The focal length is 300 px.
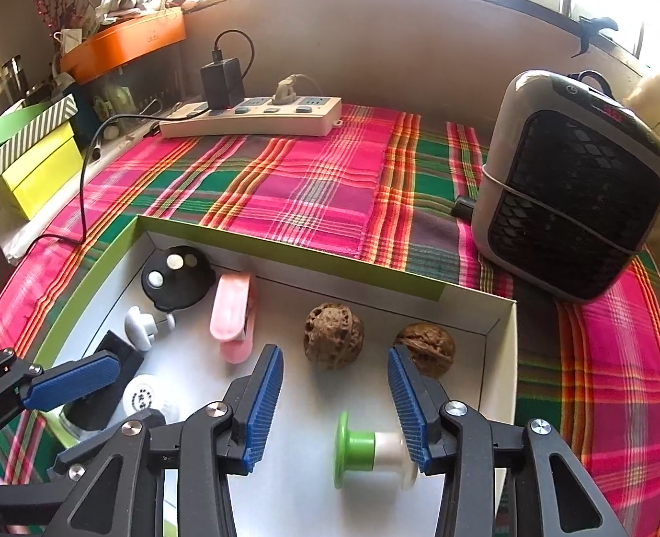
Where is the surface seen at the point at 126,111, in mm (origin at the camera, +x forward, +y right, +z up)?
(379, -362, 283)

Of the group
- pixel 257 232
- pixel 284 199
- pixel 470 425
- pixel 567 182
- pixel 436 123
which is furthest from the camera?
pixel 436 123

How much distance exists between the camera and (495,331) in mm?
131

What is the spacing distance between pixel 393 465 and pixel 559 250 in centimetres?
14.4

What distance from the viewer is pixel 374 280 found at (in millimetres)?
141

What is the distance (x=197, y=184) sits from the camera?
0.252 m

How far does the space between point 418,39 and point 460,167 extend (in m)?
0.228

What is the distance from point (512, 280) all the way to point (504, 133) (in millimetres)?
95

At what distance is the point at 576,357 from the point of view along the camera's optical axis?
130 mm

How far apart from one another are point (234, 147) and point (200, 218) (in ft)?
0.413

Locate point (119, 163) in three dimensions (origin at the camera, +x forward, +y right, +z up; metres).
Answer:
(0.320, -0.298, 0.152)

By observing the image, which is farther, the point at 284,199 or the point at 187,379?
the point at 284,199

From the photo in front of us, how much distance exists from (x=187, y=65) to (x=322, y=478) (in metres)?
0.658

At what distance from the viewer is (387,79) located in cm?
37.4

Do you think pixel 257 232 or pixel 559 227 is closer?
pixel 559 227

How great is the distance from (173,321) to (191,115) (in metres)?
0.307

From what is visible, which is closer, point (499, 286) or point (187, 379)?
point (187, 379)

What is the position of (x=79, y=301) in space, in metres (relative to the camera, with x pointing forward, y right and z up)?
(0.134, -0.156, -0.019)

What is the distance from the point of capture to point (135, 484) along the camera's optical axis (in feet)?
0.138

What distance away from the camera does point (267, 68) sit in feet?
1.367

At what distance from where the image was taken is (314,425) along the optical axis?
12.1 cm

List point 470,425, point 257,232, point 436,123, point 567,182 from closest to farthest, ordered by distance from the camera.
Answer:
point 470,425, point 567,182, point 257,232, point 436,123

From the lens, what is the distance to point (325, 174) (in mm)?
248
